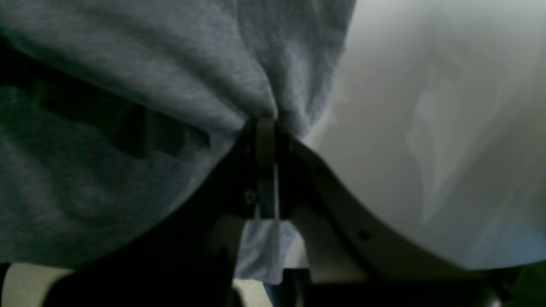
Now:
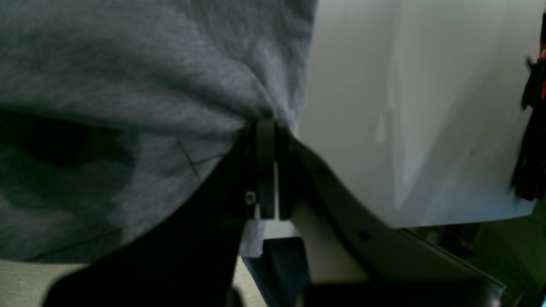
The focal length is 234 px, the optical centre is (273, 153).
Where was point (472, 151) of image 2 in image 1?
[515, 193]
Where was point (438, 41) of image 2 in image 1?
[473, 83]
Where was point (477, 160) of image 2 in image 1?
[521, 203]
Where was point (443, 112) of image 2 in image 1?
[480, 151]
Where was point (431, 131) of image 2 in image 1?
[466, 171]
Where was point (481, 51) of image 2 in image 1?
[521, 91]
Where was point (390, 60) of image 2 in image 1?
[421, 101]
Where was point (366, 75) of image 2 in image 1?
[397, 116]
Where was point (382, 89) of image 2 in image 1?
[413, 129]
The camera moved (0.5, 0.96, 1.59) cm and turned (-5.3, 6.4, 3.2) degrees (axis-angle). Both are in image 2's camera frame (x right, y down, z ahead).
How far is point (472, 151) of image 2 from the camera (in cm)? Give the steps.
Match in image 1: (515, 193)
Lens distortion: small
With the camera's turn undone = (515, 193) rotated by (5.3, -6.4, -3.2) degrees = (466, 157)
Shift in x = 466 - 472 = -6 px, too small to triangulate
Estimated depth: about 36.6 cm
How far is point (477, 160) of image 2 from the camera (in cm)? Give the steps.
Match in image 1: (521, 203)
Lens distortion: small
With the camera's turn undone = (521, 203) rotated by (5.3, -6.4, -3.2) degrees = (470, 165)
Shift in x = 470 - 477 = -7 px, too small to triangulate
Estimated depth: about 38.0 cm
